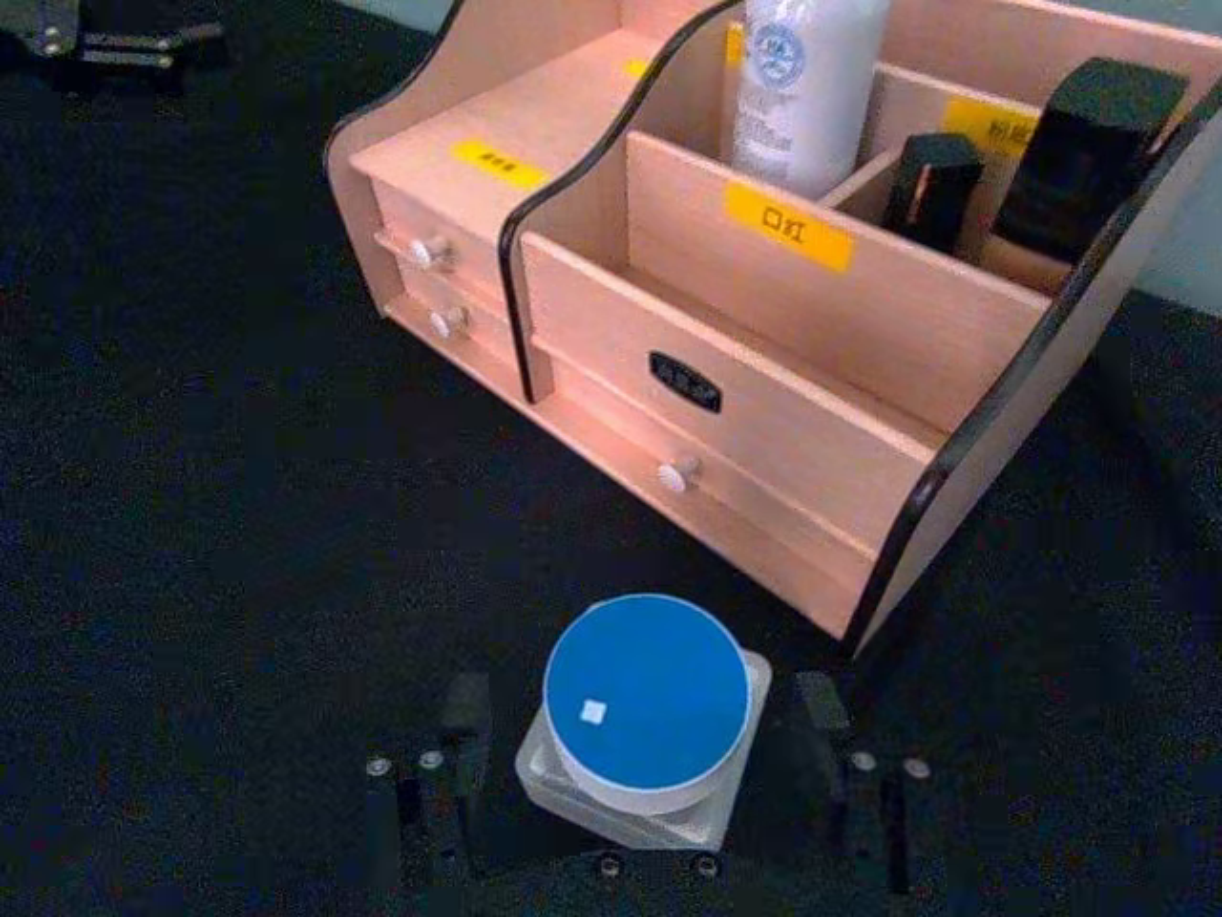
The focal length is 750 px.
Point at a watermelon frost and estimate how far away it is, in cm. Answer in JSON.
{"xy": [644, 711], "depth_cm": 18.7}
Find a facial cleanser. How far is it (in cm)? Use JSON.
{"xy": [804, 85], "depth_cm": 23.5}
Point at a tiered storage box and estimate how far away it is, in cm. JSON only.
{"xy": [764, 363], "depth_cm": 21.7}
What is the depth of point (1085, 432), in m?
0.307
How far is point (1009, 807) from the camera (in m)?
0.221
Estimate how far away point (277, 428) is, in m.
0.336
